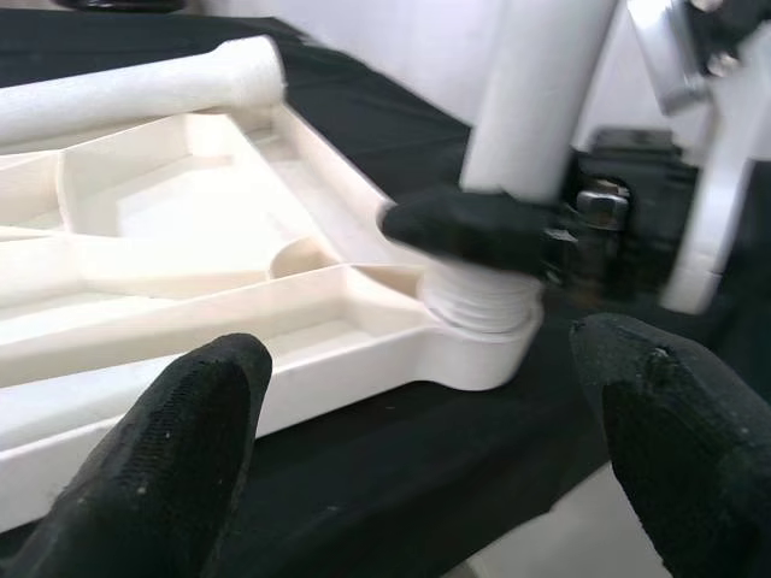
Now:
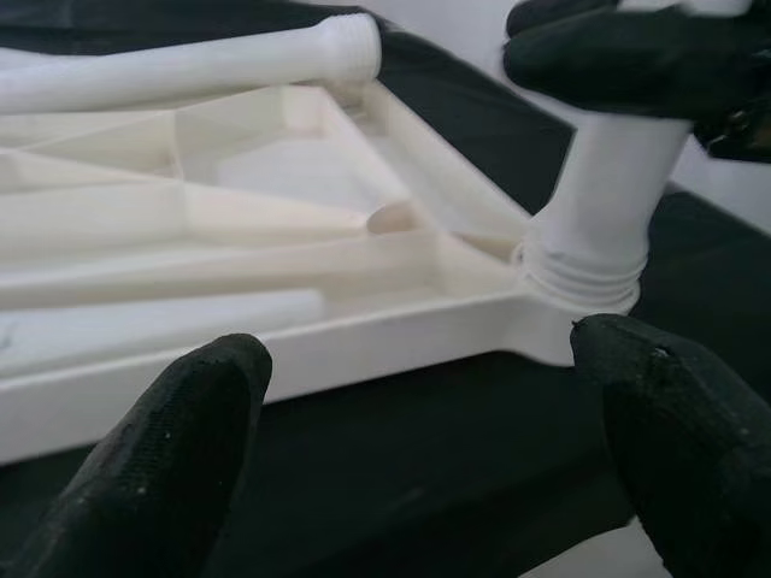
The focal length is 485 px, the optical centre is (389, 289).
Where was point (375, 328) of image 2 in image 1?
[279, 380]
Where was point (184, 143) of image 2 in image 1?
[76, 184]
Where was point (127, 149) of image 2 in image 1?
[9, 195]
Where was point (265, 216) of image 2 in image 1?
[164, 263]
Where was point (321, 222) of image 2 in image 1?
[224, 265]
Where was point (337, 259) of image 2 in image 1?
[241, 306]
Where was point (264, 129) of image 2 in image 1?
[166, 162]
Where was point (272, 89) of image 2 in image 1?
[173, 119]
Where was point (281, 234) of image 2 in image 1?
[182, 281]
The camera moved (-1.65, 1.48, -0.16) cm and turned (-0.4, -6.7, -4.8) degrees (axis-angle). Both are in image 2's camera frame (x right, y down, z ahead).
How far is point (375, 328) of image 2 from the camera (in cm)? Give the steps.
In image 1: (279, 380)
Lens distortion: small
Corrected for the turn = (279, 380) rotated by (0.4, 6.7, 4.8) degrees = (331, 368)
Parallax in x = 331 - 375 = -44 px
Pixels from centre = 331 - 389 = -58 px
Depth = (focal length * move right - pixels from centre * move ahead) / parallax = (485 * (-1.65) - (-58) * (-0.16)) / (-44) = (-800.25 - 9.28) / (-44) = -809.53 / (-44) = 18.4 cm
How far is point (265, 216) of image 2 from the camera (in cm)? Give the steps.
In image 1: (164, 263)
Lens distortion: small
Corrected for the turn = (164, 263) rotated by (0.4, 6.7, 4.8) degrees = (232, 245)
Parallax in x = 232 - 265 = -33 px
Pixels from centre = 232 - 389 = -157 px
Depth = (focal length * move right - pixels from centre * move ahead) / parallax = (485 * (-1.65) - (-157) * (-0.16)) / (-33) = (-800.25 - 25.12) / (-33) = -825.37 / (-33) = 25.0 cm
